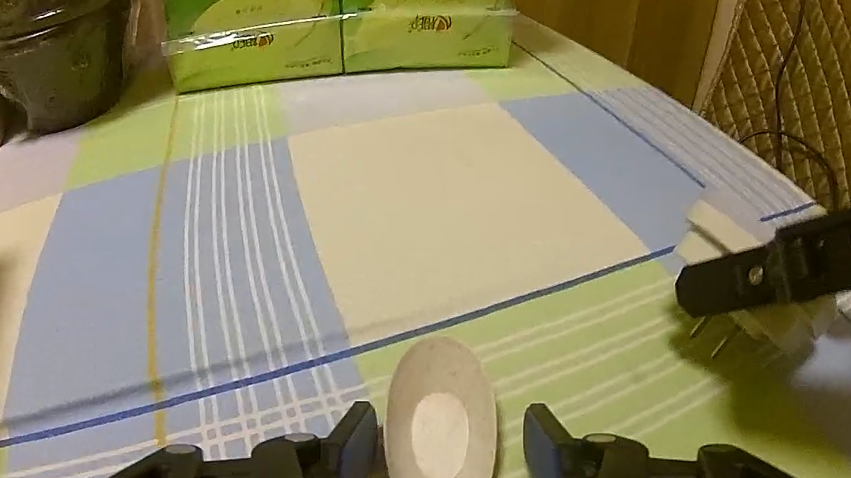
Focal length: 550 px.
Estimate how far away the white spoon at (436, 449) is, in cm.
16.2
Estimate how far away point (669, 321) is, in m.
0.215
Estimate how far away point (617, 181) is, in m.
0.295
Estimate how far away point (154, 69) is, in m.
0.401
